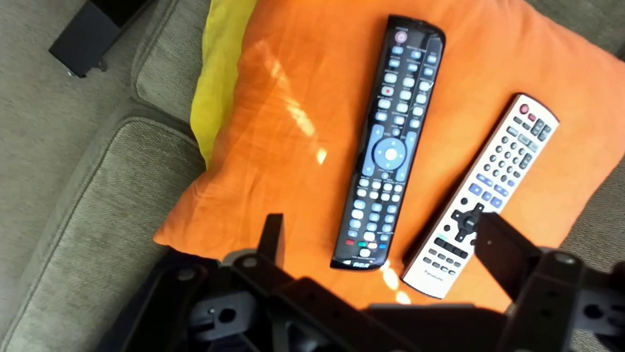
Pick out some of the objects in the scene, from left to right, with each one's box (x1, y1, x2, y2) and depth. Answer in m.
- gray couch: [0, 0, 625, 352], 0.494 m
- black plastic part: [49, 0, 152, 78], 0.740 m
- orange pillow: [155, 0, 625, 308], 0.307 m
- yellow pillow: [190, 0, 256, 166], 0.368 m
- black remote control: [330, 15, 445, 270], 0.262 m
- white remote control: [401, 94, 560, 299], 0.303 m

